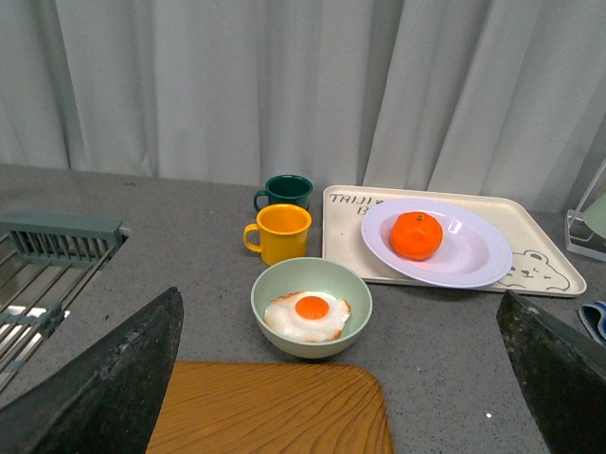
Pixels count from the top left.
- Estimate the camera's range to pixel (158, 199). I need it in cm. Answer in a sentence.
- Along the camera's viewing axis, pixel (158, 199) is 70.2 cm out.
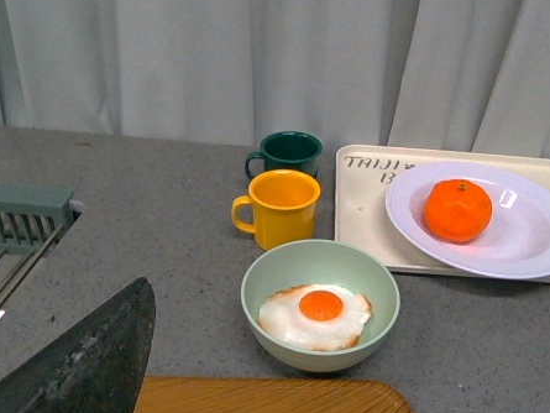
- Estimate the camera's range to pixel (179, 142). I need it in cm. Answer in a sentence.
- Along the camera's viewing axis, pixel (179, 142) is 77.5 cm out.
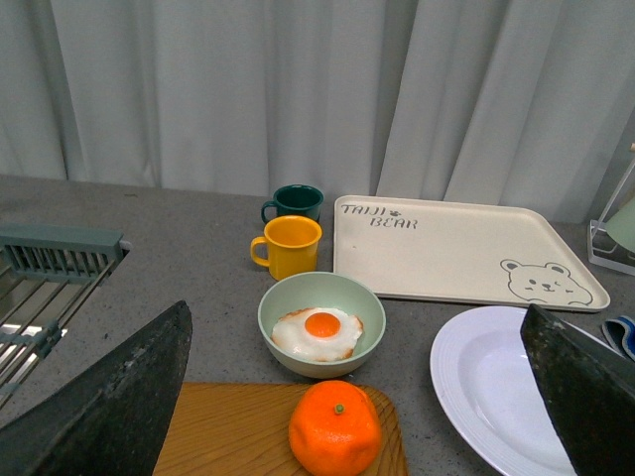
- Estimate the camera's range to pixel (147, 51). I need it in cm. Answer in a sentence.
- Along the camera's viewing axis, pixel (147, 51) is 63.6 cm out.
